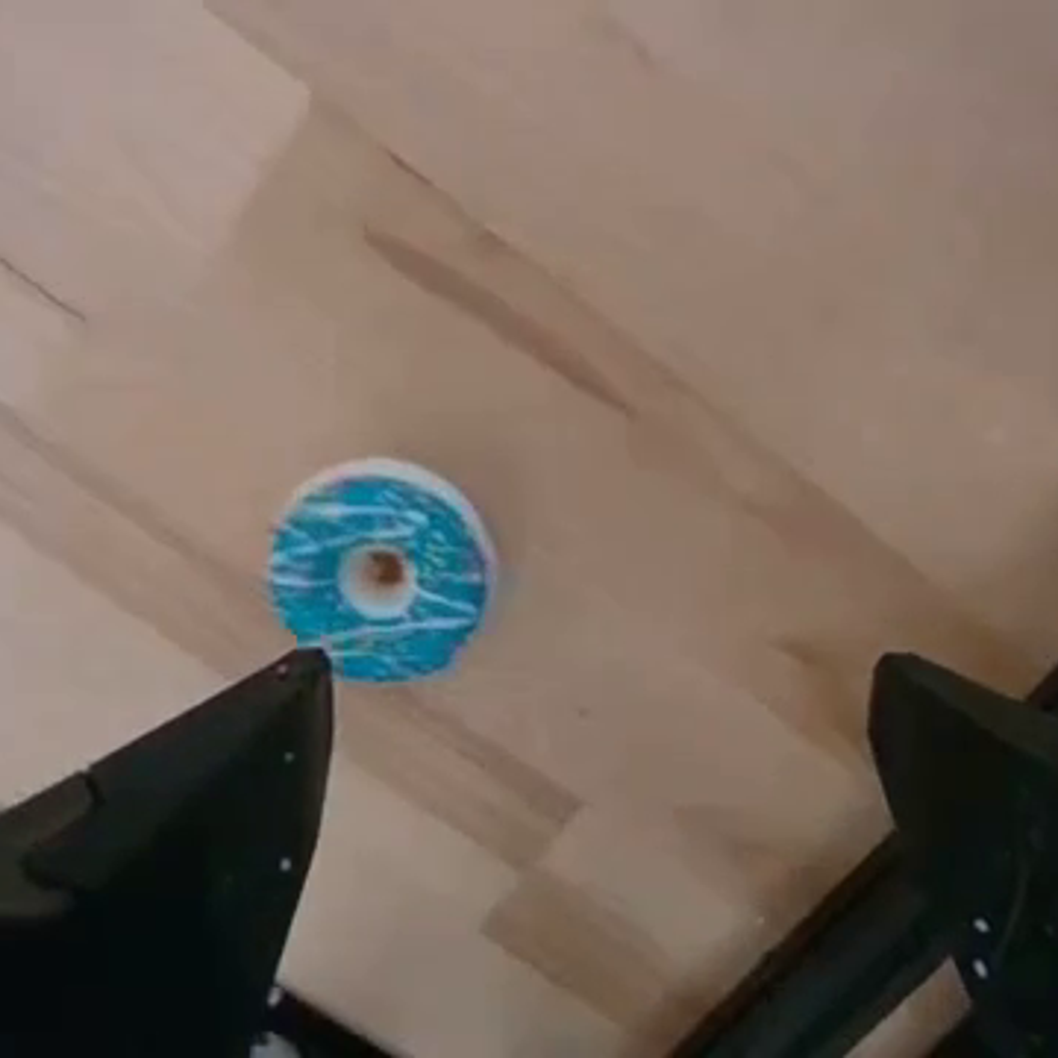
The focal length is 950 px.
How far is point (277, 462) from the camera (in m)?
0.211
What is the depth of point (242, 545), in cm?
21.7
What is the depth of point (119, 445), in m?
0.211
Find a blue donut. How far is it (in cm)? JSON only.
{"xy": [377, 542], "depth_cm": 19.5}
